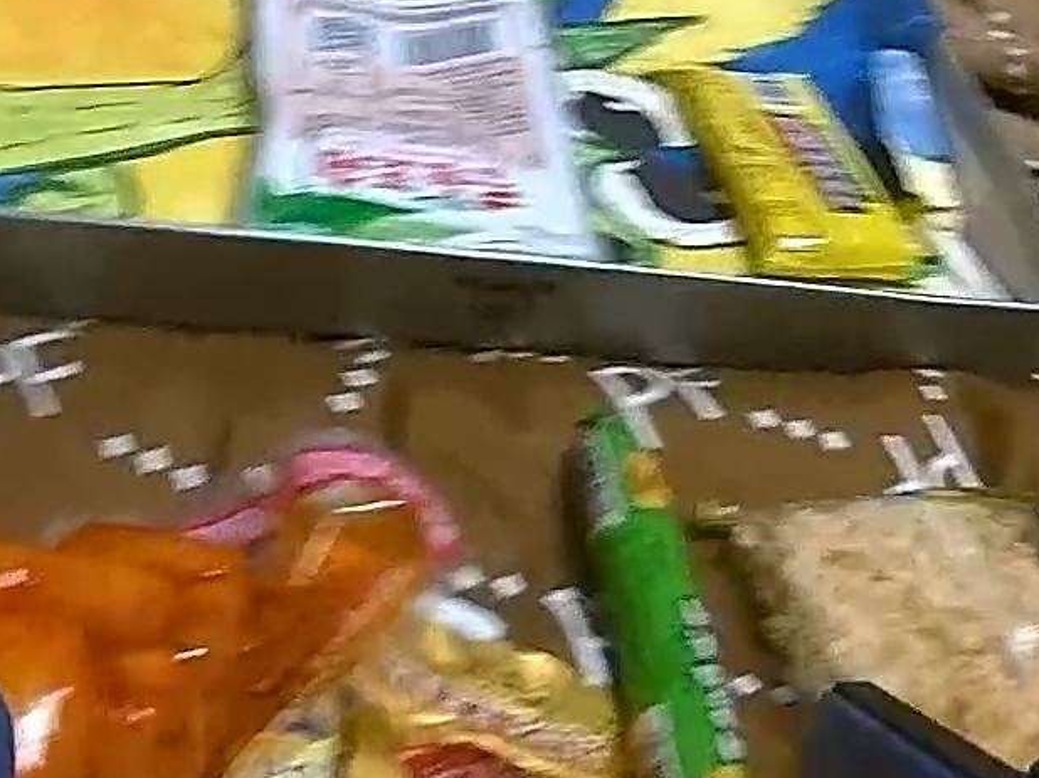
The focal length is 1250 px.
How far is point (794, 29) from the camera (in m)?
0.441
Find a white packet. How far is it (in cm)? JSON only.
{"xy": [416, 113], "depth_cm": 36.0}
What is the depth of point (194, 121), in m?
0.347
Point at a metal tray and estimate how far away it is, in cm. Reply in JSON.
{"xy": [399, 299], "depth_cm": 28.9}
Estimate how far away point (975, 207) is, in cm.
36.0
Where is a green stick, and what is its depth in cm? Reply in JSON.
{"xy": [676, 736], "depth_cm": 21.3}
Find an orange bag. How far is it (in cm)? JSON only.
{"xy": [130, 654], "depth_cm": 18.1}
